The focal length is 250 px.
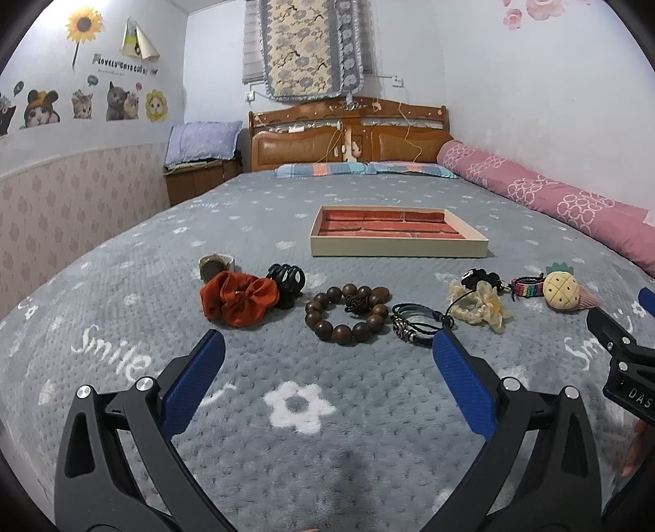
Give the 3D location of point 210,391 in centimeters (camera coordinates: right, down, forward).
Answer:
(-9.7, 10.9, 17.5)

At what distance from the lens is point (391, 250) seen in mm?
418

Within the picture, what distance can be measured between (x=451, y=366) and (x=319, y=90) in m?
2.263

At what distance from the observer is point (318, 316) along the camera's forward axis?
26.3 centimetres

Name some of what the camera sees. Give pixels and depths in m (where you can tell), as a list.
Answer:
- pineapple plush clip [563,293]
- grey bedspread [295,442]: 0.141 m
- rainbow bracelet [528,285]
- wooden headboard [348,139]: 1.917 m
- watch [215,265]: 0.348 m
- cream flower hair tie [483,307]

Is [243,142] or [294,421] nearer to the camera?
[294,421]

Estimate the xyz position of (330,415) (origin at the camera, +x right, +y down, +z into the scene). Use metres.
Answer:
(0.002, 0.114, 0.163)

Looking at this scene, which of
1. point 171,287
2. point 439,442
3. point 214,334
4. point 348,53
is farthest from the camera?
point 348,53

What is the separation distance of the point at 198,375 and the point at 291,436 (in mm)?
106

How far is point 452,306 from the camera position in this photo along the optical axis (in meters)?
0.265

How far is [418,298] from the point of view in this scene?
1.014 feet

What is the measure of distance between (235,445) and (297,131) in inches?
85.93

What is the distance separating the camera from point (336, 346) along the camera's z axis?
0.238m

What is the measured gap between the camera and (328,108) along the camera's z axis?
1.904 metres

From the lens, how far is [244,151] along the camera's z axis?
2018mm

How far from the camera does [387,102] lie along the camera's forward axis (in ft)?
6.104

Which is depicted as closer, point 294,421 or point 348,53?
point 294,421

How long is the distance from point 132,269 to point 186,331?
27.1 centimetres
